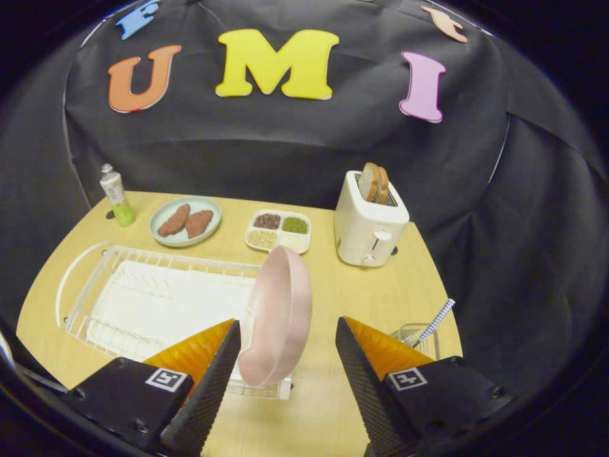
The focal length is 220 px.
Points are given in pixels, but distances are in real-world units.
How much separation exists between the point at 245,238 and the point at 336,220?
0.236 meters

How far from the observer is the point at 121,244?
433 mm

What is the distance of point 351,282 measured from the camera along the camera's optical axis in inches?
18.19

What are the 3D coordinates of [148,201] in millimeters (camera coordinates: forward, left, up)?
(632, 551, 118)

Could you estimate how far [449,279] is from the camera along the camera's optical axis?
2.697 ft

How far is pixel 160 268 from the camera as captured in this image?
393 mm

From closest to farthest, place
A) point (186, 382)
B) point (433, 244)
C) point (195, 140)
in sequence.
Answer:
point (186, 382) → point (195, 140) → point (433, 244)

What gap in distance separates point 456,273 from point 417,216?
1.207ft

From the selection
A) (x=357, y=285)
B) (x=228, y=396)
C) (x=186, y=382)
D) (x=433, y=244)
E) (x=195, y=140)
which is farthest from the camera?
(x=433, y=244)

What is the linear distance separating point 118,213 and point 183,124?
0.367 metres

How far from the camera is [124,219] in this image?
470 mm

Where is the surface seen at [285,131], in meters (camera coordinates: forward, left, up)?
(0.586, 0.051, 0.325)

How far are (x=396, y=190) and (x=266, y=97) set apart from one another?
1.785 feet

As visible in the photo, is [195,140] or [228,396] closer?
[228,396]

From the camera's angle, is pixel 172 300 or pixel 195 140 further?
pixel 195 140

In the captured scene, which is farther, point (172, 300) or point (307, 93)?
point (307, 93)

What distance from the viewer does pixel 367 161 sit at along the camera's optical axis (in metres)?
0.648

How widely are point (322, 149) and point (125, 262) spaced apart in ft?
2.113

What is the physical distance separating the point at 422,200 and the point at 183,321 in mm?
841

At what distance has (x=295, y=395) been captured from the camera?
24.8 centimetres

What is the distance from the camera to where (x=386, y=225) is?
0.412m

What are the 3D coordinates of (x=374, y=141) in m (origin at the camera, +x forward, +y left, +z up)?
(0.602, -0.216, 0.306)

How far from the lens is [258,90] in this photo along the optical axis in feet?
1.616
